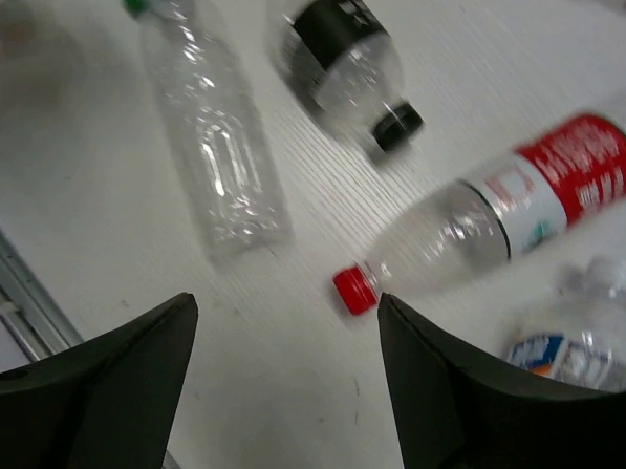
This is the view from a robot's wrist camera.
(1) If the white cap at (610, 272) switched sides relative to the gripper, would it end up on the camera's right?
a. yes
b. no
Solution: b.
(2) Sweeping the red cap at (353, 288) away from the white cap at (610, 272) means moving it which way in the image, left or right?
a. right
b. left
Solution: b.
